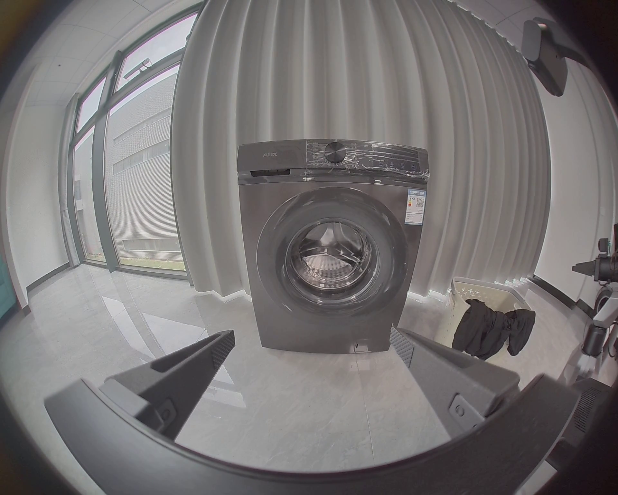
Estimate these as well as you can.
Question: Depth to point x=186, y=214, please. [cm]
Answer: 93.4 cm

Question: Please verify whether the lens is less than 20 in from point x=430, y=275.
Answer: no

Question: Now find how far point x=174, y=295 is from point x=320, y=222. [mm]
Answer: 1319 mm

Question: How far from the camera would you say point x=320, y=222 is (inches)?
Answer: 19.4 in

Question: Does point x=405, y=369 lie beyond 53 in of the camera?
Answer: no

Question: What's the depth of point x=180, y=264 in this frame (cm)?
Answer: 136.8 cm

